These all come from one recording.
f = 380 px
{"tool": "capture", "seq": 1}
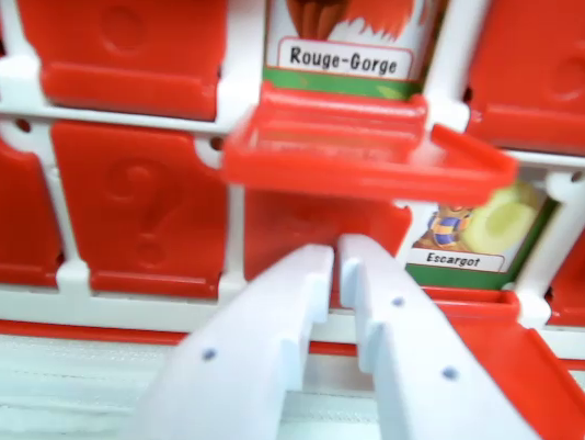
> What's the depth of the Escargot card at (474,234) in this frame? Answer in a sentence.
From the lens, the Escargot card at (474,234) is about 8.1 cm away.
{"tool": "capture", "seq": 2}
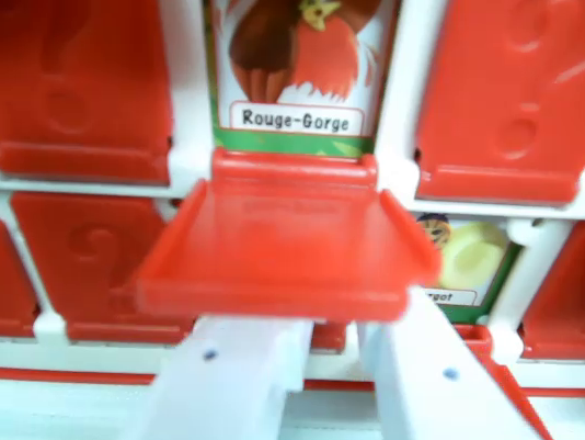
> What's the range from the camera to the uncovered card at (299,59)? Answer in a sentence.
Along the camera's viewing axis, the uncovered card at (299,59) is 5.6 cm out.
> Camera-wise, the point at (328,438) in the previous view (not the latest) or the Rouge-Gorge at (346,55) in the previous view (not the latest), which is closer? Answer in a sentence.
Of the point at (328,438) in the previous view (not the latest) and the Rouge-Gorge at (346,55) in the previous view (not the latest), the lower depth value goes to the Rouge-Gorge at (346,55) in the previous view (not the latest).
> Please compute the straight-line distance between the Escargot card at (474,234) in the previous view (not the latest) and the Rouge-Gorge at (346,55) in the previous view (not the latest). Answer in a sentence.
The Euclidean distance from the Escargot card at (474,234) in the previous view (not the latest) to the Rouge-Gorge at (346,55) in the previous view (not the latest) measures 4.7 cm.
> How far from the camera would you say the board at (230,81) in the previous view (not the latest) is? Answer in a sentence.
The image puts the board at (230,81) in the previous view (not the latest) at a depth of 5.7 cm.
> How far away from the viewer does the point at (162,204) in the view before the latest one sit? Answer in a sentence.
From the lens, the point at (162,204) in the view before the latest one is about 6.9 cm away.
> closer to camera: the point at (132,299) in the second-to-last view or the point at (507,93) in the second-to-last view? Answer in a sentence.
Comparing how far the point at (132,299) in the second-to-last view and the point at (507,93) in the second-to-last view are from the camera, the nearer is the point at (507,93) in the second-to-last view.
